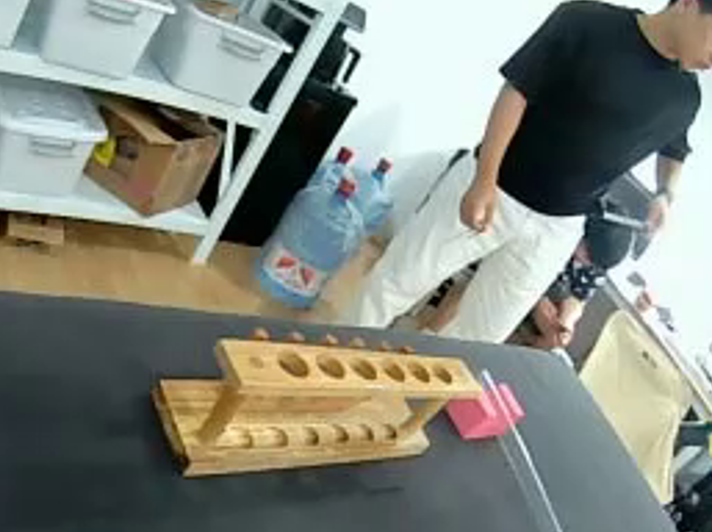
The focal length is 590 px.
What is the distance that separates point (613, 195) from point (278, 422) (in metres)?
2.835

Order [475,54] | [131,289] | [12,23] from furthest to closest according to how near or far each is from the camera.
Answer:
[475,54] > [131,289] > [12,23]

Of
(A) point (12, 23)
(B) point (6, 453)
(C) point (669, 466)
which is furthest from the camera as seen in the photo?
(C) point (669, 466)

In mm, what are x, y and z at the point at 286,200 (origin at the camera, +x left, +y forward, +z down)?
(254, 2201, -246)

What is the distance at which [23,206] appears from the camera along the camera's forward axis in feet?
4.741

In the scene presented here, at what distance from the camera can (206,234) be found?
6.301ft

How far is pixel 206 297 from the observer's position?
6.041 feet

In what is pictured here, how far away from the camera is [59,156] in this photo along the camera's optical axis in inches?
56.57

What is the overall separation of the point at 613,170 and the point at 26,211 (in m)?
1.636

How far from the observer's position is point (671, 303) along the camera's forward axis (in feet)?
8.536

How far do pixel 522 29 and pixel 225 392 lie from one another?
2692mm

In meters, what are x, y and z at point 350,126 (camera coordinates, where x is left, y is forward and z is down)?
(0.001, 2.514, -0.607)

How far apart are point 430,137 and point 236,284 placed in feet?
4.227

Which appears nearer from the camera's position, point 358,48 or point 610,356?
point 610,356

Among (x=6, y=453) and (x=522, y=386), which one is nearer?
(x=6, y=453)

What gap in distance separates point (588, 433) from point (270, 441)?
624 mm

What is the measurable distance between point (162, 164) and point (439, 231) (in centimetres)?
79.9

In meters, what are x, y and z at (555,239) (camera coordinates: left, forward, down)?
(-0.516, 1.445, -0.084)

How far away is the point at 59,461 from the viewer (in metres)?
0.277

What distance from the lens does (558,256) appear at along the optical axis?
1476 millimetres

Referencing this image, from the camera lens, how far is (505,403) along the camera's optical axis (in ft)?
1.995

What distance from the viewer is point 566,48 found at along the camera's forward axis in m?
1.224

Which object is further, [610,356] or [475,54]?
[475,54]
